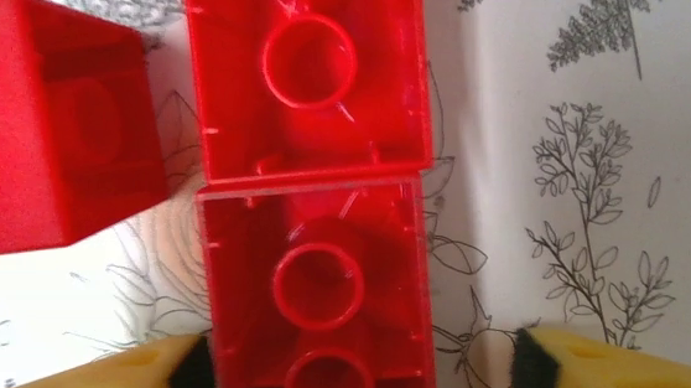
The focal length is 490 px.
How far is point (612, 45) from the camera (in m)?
0.09
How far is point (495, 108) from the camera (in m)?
0.09
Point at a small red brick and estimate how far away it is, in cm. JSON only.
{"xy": [50, 122], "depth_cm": 6.0}
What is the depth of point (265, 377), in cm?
7.4
